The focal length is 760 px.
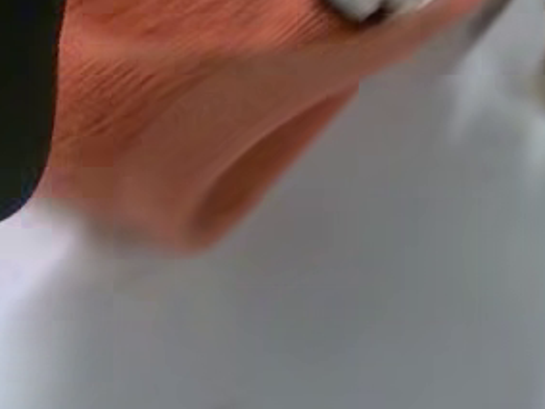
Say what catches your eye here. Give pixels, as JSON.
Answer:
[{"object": "towel", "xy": [187, 73]}]

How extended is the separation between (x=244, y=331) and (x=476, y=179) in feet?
0.26

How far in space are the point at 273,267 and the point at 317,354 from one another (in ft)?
0.07

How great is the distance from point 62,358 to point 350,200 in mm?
75

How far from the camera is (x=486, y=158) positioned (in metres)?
0.20

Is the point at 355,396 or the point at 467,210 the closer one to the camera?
the point at 355,396

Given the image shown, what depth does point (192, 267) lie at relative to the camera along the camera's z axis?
0.537 feet

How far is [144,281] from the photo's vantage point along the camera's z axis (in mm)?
160

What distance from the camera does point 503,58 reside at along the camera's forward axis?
233mm

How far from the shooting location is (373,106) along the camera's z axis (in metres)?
0.21

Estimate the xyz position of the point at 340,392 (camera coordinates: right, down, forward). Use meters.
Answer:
(0.014, 0.038, 0.153)

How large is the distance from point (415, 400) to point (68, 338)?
2.74 inches

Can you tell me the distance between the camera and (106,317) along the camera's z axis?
0.15m

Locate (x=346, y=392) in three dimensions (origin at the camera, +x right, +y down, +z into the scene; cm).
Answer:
(1.5, 3.8, 15.4)

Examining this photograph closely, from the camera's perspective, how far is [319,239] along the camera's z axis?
0.18 metres

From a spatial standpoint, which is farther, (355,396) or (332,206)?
(332,206)

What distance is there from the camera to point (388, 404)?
0.15 meters

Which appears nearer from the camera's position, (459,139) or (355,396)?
(355,396)
